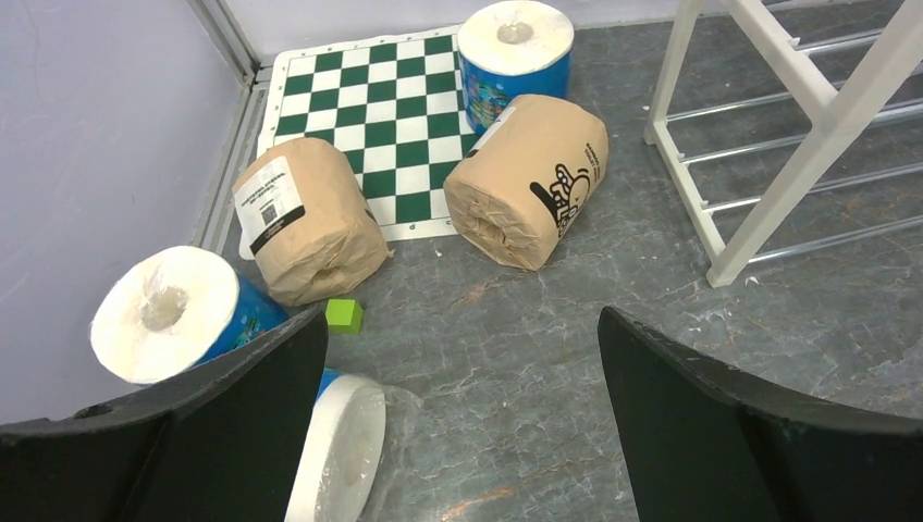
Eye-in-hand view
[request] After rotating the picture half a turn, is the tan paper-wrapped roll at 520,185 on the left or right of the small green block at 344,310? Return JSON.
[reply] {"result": "left"}
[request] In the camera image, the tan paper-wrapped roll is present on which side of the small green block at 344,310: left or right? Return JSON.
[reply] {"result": "right"}
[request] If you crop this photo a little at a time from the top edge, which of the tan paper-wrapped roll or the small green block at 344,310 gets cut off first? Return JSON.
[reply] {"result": "the tan paper-wrapped roll"}
